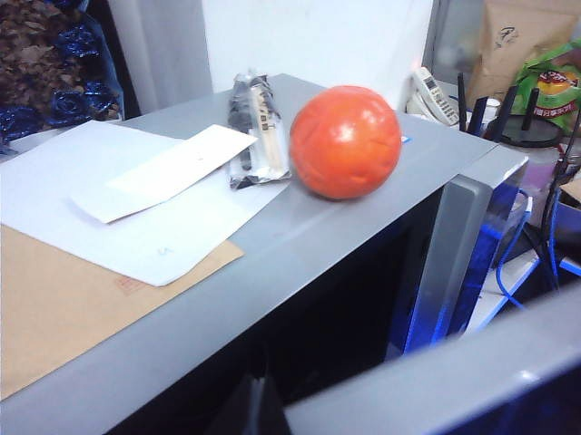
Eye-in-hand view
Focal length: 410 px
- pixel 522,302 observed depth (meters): 0.695
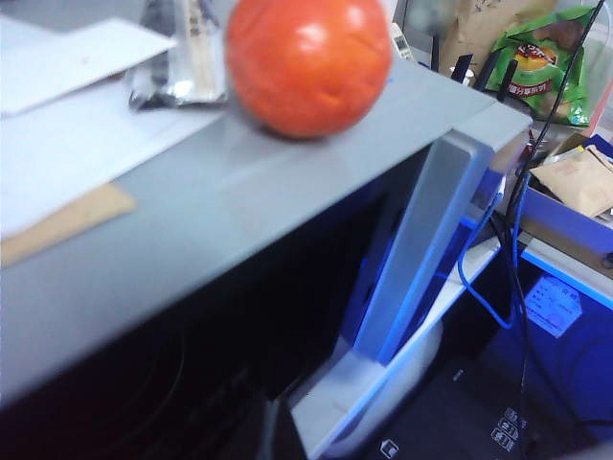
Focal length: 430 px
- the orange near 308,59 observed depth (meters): 0.171
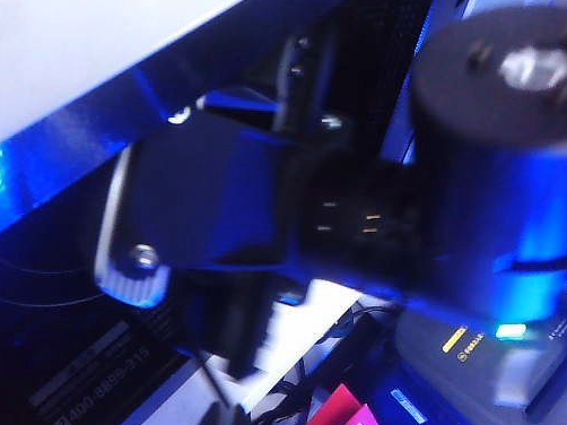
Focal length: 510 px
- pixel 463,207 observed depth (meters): 0.132
